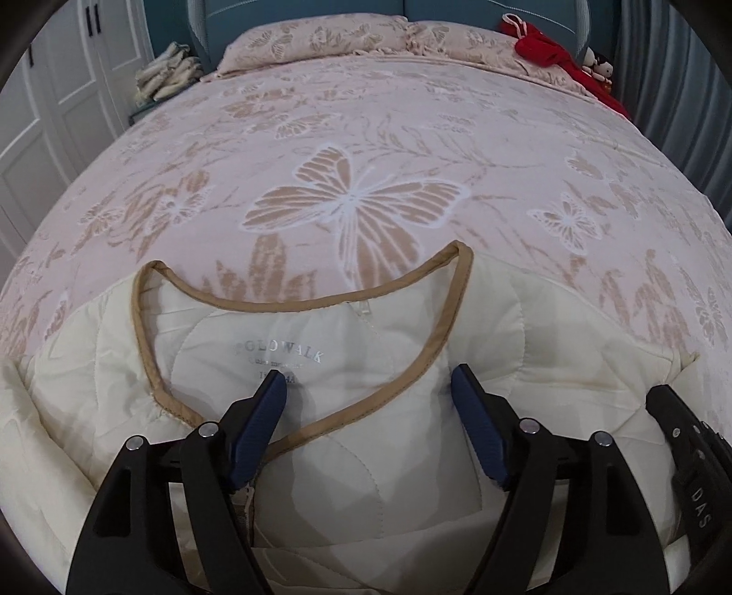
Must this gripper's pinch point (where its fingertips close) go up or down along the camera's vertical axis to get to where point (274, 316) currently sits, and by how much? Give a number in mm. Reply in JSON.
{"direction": "up", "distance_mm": 26}

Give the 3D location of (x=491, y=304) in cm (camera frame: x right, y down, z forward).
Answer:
(5.4, 0.3, 11.3)

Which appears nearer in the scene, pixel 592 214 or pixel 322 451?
pixel 322 451

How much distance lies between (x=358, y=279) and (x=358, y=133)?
7.23 inches

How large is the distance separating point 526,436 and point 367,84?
1.670ft

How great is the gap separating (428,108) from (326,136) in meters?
0.156

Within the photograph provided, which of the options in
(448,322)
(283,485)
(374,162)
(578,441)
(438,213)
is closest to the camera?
(578,441)

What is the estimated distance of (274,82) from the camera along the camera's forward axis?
0.455m

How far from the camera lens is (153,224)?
0.185 meters

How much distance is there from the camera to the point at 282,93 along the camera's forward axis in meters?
0.377

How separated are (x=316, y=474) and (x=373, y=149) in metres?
0.240

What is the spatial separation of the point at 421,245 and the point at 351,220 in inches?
1.81

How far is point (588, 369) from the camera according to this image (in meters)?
0.090

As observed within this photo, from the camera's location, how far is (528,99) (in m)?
0.408

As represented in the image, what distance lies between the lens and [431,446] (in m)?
0.090

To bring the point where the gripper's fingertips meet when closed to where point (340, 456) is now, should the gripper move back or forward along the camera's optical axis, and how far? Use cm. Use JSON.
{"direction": "back", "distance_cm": 3.9}

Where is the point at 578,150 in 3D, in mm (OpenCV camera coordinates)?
(294, -203, 265)

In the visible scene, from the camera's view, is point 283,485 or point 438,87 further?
point 438,87

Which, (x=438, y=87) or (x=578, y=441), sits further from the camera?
(x=438, y=87)

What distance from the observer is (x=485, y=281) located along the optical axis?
0.113m

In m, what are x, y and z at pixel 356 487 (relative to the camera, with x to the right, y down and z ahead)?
(-0.003, 0.068, 0.084)

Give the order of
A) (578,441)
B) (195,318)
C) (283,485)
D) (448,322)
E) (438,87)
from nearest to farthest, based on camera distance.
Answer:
(578,441)
(283,485)
(448,322)
(195,318)
(438,87)

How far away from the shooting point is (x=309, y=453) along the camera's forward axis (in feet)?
0.305

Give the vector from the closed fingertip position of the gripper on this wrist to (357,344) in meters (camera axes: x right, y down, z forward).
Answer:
(-0.004, -0.014, -0.006)

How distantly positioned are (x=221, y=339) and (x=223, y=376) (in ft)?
0.068

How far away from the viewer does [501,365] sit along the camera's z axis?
4.08 inches

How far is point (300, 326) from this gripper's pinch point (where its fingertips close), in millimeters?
37
